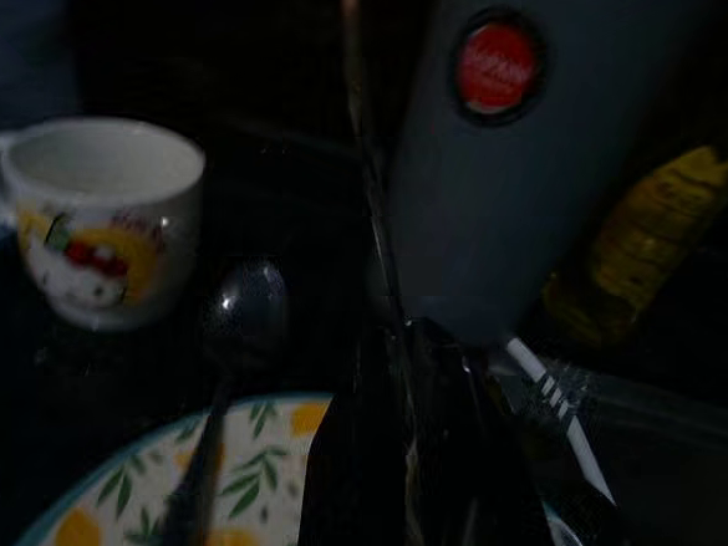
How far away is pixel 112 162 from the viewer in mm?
256

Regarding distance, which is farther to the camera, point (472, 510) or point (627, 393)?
point (627, 393)

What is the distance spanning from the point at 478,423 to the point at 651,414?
334 mm

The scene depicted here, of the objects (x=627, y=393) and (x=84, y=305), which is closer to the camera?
(x=84, y=305)

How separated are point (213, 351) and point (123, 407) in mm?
49

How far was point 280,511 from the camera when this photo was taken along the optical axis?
18.6 centimetres

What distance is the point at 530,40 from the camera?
207 mm

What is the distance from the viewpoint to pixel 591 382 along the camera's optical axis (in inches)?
13.52

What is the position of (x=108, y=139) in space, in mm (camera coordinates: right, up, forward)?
(-134, 70, 262)

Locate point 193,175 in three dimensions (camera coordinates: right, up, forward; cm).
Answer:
(-8.4, 4.8, 24.7)

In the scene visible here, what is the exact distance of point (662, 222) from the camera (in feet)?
0.979

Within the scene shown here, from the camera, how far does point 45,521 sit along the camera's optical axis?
15.8cm

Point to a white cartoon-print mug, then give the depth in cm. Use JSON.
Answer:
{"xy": [95, 213], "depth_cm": 21.4}

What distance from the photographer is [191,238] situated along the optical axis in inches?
9.89

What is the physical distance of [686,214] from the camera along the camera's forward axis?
29.2 cm

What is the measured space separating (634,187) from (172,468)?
0.291 meters

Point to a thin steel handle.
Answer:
(373,202)

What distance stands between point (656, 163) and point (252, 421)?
263 mm

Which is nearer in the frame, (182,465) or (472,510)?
(472,510)
